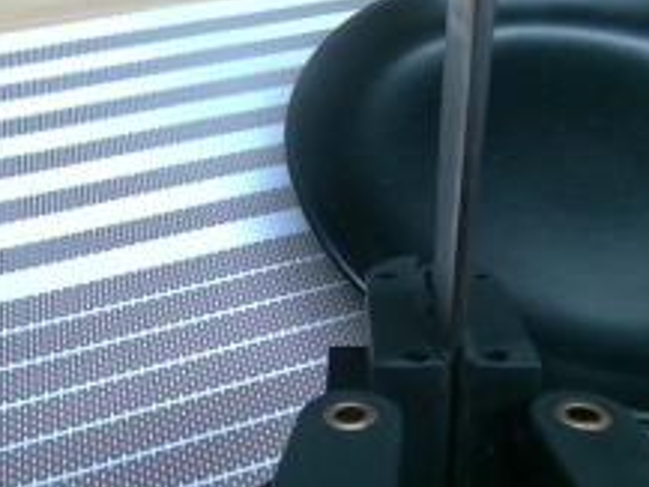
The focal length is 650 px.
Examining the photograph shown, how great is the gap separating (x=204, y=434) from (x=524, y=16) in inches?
8.37

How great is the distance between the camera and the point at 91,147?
9.89 inches

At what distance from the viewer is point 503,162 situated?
229 millimetres

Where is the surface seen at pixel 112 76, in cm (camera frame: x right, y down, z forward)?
(-8.8, -6.9, 27.9)

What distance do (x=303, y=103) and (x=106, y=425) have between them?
119 mm

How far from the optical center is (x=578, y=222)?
8.33 inches

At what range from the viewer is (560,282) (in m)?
0.196

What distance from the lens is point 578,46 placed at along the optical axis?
0.269 m

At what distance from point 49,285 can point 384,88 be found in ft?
0.449

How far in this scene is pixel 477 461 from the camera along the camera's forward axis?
0.072 metres

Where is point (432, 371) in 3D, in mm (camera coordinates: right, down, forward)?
(12, 15, 72)

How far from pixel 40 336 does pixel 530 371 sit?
168 millimetres

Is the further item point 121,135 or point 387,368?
point 121,135

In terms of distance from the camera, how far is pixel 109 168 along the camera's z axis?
9.61 inches

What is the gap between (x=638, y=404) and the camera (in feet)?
0.498

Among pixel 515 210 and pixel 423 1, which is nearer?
pixel 515 210

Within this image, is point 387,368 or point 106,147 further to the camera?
point 106,147
